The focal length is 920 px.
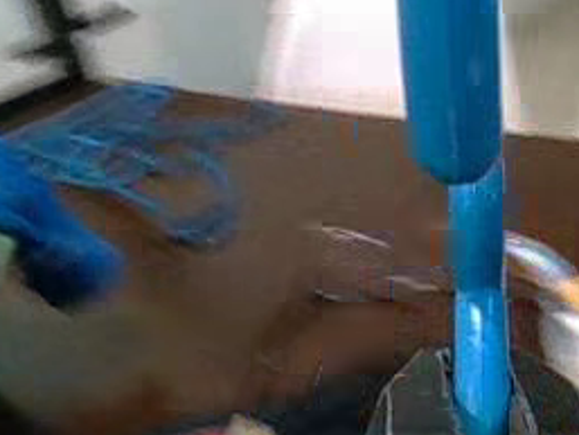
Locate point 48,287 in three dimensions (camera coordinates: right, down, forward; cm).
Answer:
(-12.4, 3.6, 48.8)

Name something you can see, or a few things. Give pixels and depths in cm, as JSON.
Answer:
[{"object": "blue bar", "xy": [451, 61], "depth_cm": 8.1}]

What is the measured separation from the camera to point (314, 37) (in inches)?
36.69

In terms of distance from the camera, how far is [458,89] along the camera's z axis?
8.2 cm

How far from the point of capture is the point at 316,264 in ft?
1.73

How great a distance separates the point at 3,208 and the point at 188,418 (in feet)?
0.46

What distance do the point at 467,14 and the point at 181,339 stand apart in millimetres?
433

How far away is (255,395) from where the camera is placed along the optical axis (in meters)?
0.43

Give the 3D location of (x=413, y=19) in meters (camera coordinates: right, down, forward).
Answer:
(0.011, -0.018, 0.082)

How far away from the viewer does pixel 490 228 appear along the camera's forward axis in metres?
0.09

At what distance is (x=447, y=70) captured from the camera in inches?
3.21

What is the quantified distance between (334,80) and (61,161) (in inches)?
10.73

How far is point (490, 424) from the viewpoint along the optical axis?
0.285 feet

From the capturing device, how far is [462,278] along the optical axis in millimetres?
89
